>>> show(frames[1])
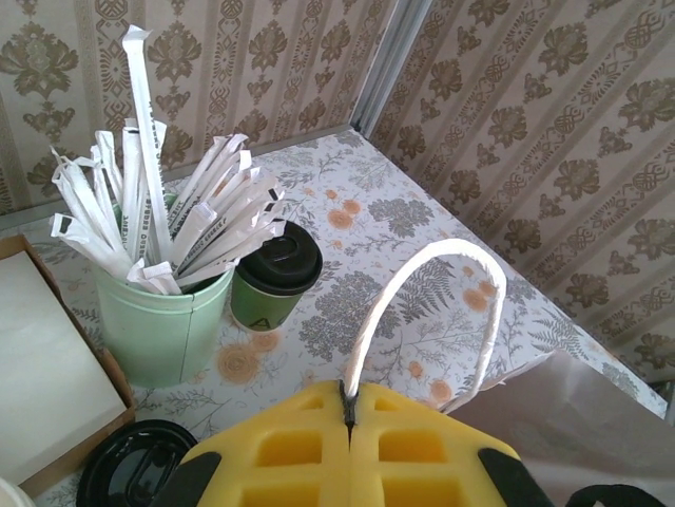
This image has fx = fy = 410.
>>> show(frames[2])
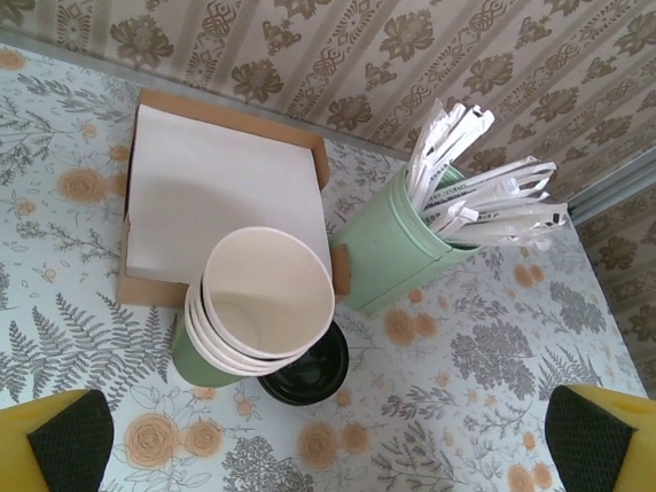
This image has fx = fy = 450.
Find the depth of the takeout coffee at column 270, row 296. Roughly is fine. roughly 14 inches
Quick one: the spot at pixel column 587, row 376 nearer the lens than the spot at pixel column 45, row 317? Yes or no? no
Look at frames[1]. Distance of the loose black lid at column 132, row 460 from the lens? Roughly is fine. roughly 13 inches
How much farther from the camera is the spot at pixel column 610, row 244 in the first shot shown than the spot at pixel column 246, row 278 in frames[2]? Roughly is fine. 12 inches
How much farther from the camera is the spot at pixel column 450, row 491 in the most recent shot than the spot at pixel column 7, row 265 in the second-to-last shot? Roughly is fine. 3 inches
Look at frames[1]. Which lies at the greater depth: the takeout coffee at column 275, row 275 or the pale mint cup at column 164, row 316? the takeout coffee
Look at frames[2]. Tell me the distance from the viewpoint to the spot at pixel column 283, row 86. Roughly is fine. roughly 23 inches
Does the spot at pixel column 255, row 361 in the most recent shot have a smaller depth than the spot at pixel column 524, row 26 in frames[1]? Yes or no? yes
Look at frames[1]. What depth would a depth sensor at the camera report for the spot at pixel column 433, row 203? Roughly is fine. roughly 30 inches
